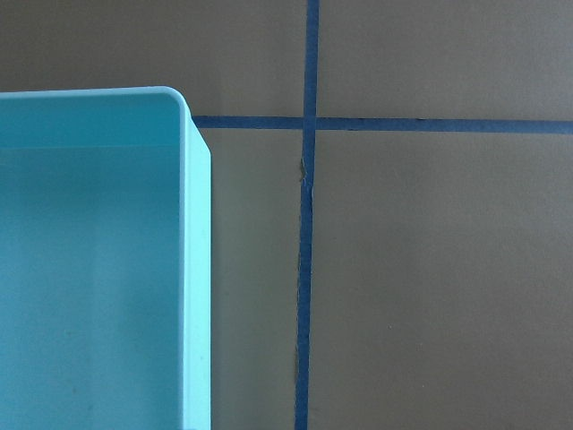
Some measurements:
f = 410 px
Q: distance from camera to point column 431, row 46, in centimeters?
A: 34
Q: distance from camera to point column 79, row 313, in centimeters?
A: 33
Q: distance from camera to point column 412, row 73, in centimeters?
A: 34
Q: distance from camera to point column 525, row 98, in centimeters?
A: 33
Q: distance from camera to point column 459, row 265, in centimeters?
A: 33
